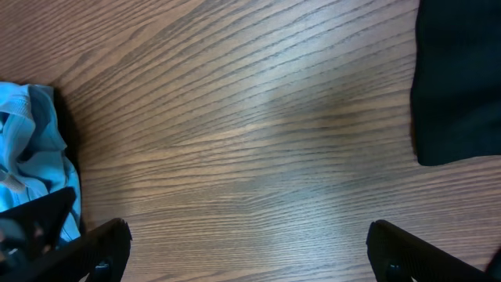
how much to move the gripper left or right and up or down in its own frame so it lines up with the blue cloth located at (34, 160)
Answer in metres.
left: 0.229 / down: 0.060
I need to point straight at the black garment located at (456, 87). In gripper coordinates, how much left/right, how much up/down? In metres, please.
right: 0.157 / up: 0.029
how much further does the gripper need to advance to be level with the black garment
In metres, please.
0.118
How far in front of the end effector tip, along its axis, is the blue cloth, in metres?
0.160
